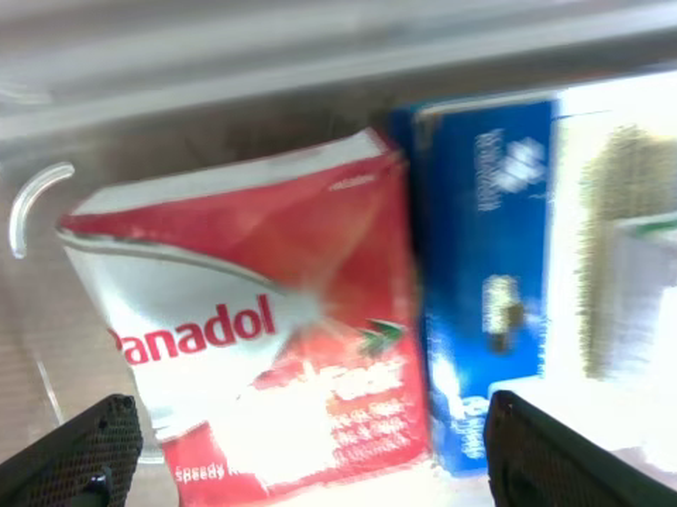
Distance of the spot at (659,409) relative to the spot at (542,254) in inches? About 1.5 inches, straight-line.
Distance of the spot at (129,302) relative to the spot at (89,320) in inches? About 2.1 inches, straight-line.
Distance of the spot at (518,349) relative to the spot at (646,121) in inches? About 2.3 inches, straight-line.
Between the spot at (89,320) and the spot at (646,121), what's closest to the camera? The spot at (646,121) is closest.
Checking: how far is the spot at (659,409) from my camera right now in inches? Approximately 3.9 inches.
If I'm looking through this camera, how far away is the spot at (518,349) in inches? It's 4.6 inches away.
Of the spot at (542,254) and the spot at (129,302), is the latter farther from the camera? no
